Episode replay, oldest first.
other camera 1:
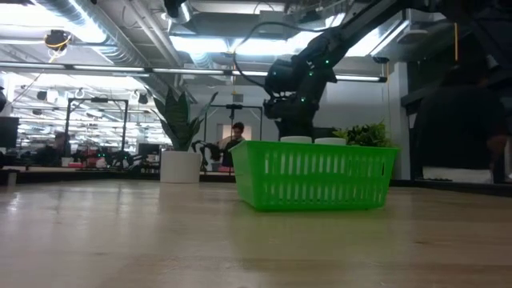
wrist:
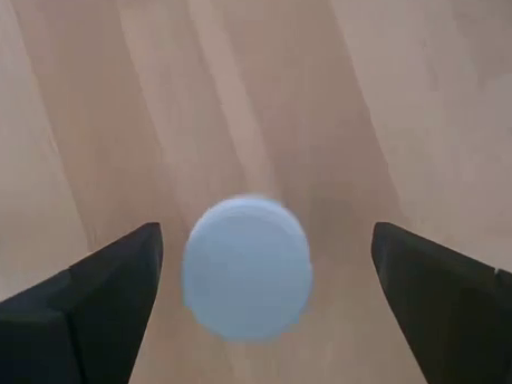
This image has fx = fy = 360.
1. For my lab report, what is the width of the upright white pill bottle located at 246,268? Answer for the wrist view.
35mm
